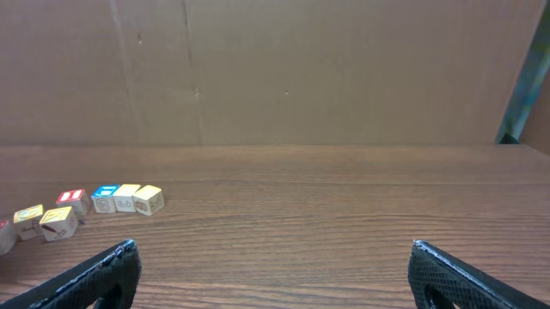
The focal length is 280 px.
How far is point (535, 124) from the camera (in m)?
0.583
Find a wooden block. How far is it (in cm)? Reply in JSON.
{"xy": [27, 217], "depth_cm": 35.8}
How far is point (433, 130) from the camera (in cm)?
60.9
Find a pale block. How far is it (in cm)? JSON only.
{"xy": [60, 221], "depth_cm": 35.6}
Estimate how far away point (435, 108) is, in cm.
58.5
